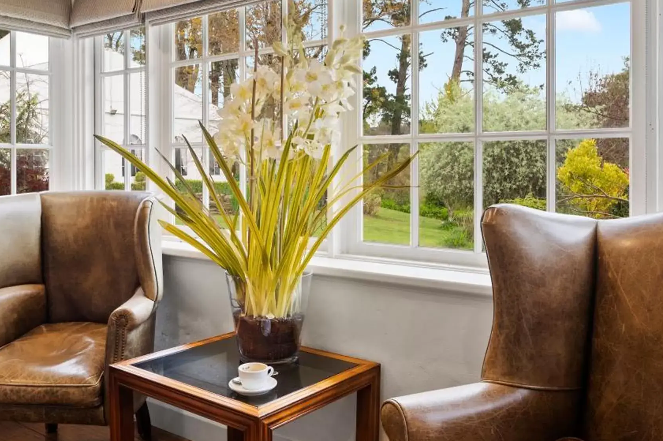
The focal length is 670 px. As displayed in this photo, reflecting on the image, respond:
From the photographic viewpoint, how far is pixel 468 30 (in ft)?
7.24

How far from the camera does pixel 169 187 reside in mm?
2034

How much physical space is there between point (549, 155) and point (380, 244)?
2.21 feet

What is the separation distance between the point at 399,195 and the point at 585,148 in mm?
647

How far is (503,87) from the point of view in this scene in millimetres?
2143

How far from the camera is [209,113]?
2.96m

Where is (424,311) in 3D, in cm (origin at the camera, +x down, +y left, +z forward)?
(28, -29, 208)

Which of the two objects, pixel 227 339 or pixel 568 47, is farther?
pixel 227 339

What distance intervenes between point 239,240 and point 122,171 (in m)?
1.42

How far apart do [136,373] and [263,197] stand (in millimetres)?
647

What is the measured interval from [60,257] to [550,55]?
6.73 feet

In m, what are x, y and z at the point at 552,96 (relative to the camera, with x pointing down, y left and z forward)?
(-0.38, -0.67, 2.04)

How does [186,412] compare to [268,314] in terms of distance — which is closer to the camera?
[268,314]

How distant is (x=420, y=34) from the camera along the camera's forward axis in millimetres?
2307

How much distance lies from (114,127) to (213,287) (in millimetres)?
1222

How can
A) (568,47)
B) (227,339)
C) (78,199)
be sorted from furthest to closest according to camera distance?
(78,199) > (227,339) > (568,47)

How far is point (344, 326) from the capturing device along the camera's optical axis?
7.46 ft

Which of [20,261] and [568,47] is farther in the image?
[20,261]

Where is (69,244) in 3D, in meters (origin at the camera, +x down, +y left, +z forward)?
(0.10, 1.10, 2.77)

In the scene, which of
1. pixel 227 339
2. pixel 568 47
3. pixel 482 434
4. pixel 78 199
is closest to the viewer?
pixel 482 434

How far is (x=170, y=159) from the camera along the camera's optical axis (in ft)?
10.1

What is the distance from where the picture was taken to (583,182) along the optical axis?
202 cm

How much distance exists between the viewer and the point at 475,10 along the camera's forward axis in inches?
86.0
